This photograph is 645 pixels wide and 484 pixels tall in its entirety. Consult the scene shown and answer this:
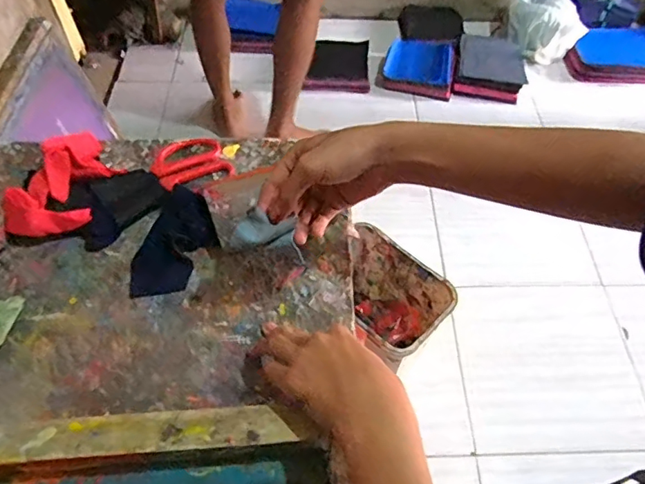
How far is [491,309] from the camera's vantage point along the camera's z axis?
1.293 m

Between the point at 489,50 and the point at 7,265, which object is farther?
the point at 489,50

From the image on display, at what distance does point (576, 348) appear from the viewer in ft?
4.015

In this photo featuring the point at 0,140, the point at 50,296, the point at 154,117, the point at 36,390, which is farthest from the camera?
the point at 154,117

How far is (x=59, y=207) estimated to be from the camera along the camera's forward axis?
58.9 centimetres

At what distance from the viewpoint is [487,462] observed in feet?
3.515

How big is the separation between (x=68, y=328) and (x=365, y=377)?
0.303m

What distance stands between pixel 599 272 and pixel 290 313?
1.044 m

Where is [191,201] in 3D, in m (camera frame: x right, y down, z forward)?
(-0.146, -0.045, 0.598)

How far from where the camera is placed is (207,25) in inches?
56.05

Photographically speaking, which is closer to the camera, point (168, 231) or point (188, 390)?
point (188, 390)

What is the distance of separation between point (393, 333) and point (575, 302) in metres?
0.529

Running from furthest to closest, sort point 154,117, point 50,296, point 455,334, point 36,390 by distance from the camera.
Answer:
point 154,117
point 455,334
point 50,296
point 36,390

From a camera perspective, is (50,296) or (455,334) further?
(455,334)

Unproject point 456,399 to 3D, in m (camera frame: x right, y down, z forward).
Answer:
(0.297, 0.348, 1.154)

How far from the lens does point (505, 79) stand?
1.800 metres

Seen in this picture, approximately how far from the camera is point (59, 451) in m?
0.409

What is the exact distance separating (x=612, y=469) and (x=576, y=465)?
0.241ft

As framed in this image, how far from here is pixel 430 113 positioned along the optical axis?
175.8 cm

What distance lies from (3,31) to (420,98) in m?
1.191

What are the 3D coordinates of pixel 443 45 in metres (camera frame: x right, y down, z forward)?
(0.416, -0.675, 1.792)

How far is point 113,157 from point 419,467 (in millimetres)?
512

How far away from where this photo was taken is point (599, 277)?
128.2 centimetres
